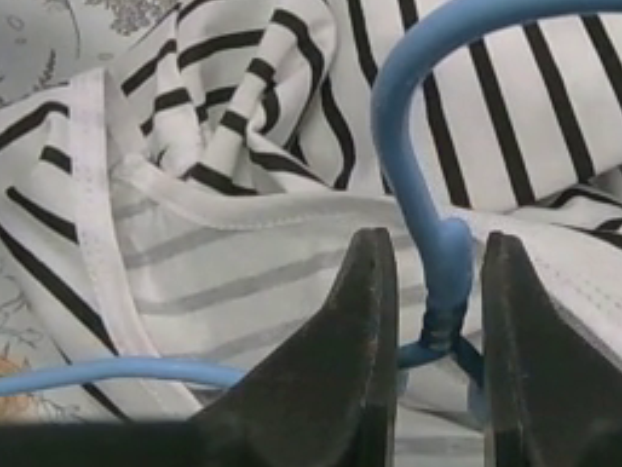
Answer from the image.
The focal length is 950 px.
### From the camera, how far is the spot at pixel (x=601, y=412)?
79 mm

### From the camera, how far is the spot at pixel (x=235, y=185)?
303 mm

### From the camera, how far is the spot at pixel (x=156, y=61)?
336 mm

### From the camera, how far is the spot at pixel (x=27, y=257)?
305 mm

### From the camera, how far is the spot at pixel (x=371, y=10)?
315 mm

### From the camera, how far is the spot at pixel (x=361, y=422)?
80 mm

